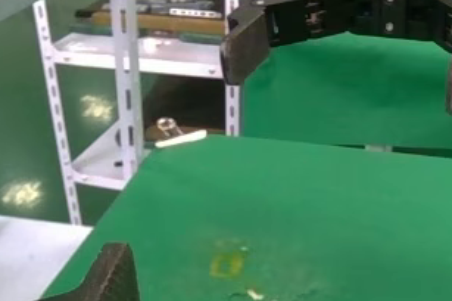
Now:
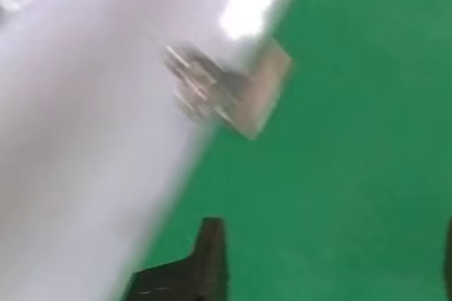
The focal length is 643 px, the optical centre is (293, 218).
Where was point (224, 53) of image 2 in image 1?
out of view
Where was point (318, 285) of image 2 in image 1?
out of view
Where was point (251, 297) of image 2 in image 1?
out of view
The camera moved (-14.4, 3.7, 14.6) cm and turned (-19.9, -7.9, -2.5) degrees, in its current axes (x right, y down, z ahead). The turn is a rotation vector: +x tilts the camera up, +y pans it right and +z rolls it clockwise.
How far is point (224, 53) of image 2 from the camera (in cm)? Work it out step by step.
In image 1: out of view, so can't triangulate
Estimated depth ≈ 37.2 cm
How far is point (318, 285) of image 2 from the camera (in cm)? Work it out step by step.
In image 1: out of view, so can't triangulate
Estimated depth ≈ 28.6 cm
